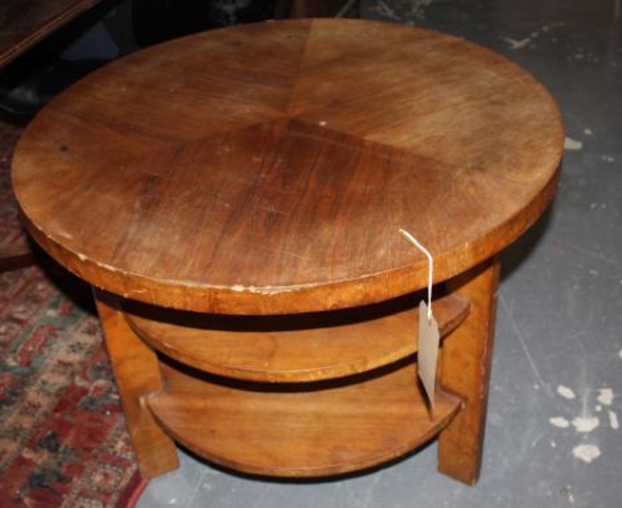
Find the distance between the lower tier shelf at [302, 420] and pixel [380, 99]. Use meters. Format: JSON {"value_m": 0.43}
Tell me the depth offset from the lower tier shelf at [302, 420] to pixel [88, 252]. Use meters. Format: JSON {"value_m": -0.28}
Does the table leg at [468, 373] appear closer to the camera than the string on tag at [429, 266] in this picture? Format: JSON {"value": false}
